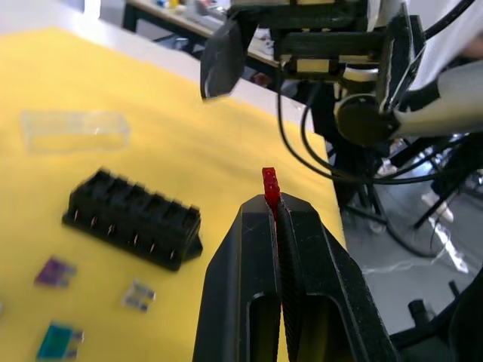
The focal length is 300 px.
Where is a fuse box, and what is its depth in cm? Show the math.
Location: (134, 218)
Endpoints: (71, 192), (202, 246)
Size in the image = sqrt((202 - 71)^2 + (246 - 192)^2) = 142 px
True size ≈ 10.8 cm
Distance from the camera = focal length * true size / size in the image = 300 * 10.8 / 142 = 22.8 cm
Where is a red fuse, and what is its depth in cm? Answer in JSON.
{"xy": [269, 186], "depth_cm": 9.5}
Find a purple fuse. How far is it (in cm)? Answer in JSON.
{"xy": [55, 271], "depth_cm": 19.5}
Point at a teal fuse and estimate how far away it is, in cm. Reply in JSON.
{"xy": [59, 341], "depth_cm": 16.4}
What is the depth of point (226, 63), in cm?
15.4
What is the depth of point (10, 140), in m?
0.270
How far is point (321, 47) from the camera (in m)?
0.170
